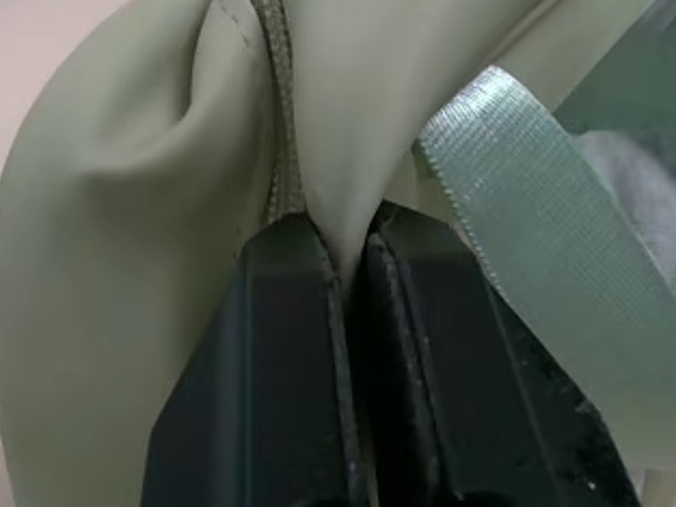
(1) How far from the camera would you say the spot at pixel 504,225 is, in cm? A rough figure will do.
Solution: about 11 centimetres
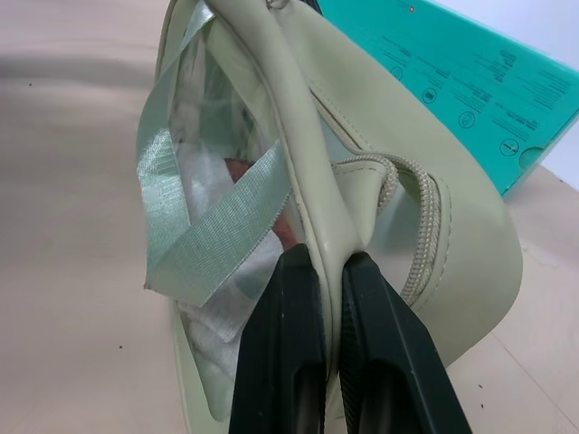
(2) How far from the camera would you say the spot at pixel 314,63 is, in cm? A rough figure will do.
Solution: about 14 centimetres
